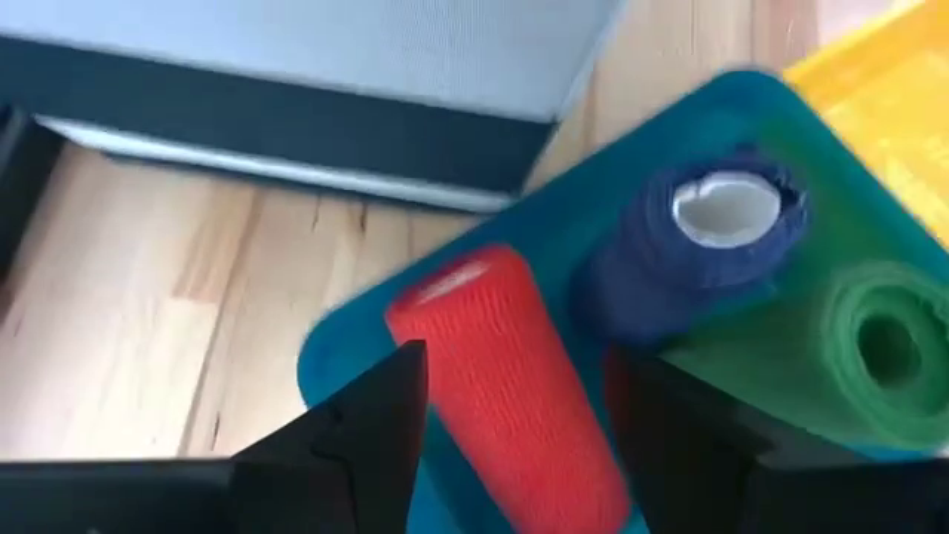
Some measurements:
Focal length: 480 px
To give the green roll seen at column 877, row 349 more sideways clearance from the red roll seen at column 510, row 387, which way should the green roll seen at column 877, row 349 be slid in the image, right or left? right
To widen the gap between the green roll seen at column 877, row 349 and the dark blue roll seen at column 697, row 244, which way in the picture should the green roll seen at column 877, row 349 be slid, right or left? right
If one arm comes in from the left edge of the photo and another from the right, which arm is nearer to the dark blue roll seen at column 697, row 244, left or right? right
